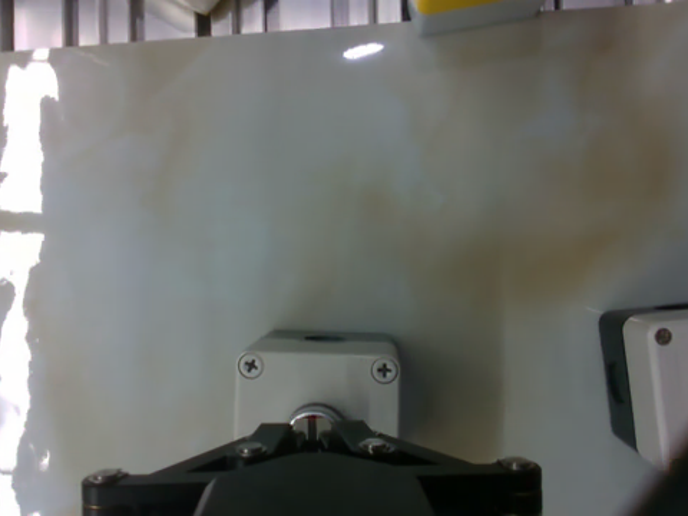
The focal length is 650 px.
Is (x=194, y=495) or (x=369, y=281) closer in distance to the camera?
(x=194, y=495)

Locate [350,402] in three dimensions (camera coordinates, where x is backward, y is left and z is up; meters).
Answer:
(-0.288, -0.003, -0.064)

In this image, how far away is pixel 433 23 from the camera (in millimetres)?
351

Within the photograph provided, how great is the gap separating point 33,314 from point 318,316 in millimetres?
169

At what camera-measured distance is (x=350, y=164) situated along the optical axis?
37.2 centimetres

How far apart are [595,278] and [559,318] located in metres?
0.030

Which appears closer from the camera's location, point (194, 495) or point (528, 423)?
point (194, 495)

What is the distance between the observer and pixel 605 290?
365 mm

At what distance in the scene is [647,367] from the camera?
0.301 meters

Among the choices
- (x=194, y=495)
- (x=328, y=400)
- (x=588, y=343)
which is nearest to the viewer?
(x=194, y=495)

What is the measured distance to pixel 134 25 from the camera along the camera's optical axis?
0.380 m

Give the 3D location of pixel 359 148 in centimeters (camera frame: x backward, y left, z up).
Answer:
(-37.2, -0.9, 6.3)

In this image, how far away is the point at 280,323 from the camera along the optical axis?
14.71 inches

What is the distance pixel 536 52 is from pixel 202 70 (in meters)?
0.191

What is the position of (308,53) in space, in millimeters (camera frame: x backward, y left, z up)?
(-374, 20, 118)

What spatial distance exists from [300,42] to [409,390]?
21.0cm

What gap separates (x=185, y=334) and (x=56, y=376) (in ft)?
0.265

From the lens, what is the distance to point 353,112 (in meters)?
0.372

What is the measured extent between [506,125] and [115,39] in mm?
234

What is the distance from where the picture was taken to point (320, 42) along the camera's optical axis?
373 millimetres

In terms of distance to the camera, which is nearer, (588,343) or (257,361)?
(257,361)

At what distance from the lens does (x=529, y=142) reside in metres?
0.368

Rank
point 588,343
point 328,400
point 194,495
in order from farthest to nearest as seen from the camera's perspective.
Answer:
1. point 588,343
2. point 328,400
3. point 194,495
